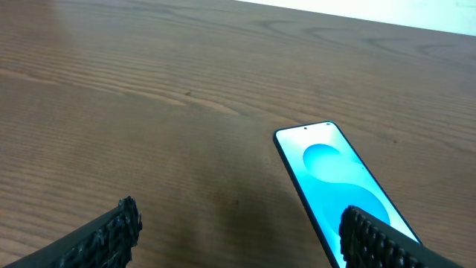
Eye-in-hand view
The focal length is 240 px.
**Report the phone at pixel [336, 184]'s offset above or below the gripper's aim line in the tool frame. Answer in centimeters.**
Down 6.5 centimeters.

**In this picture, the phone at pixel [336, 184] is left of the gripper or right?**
Right.

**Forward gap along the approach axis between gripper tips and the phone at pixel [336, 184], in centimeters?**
10.5 centimeters.

